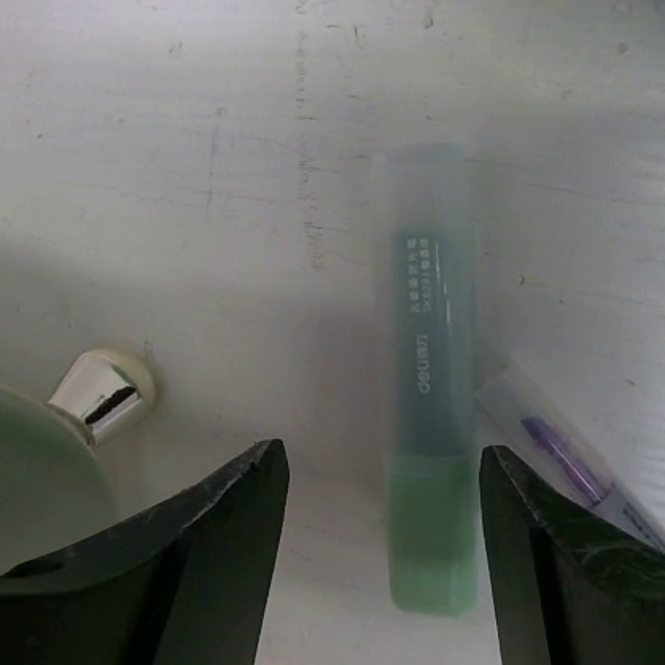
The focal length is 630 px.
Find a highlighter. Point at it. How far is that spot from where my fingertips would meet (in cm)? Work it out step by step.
Where the fingertips would meet: at (380, 458), depth: about 14.9 cm
Highlighter: at (420, 182), depth: about 14.8 cm
Forward = object depth - fingertip depth = 14.8 - 14.9 = -0.1 cm
Right of the fingertips: about 1.0 cm
Down from the fingertips: about -6.5 cm
Distance = sqrt(forward^2 + right^2 + down^2) = sqrt((-0.1)^2 + 1.0^2 + (-6.5)^2) = 6.6 cm
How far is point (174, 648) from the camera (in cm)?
7.9
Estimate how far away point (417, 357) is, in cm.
15.3
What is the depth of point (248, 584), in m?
0.12
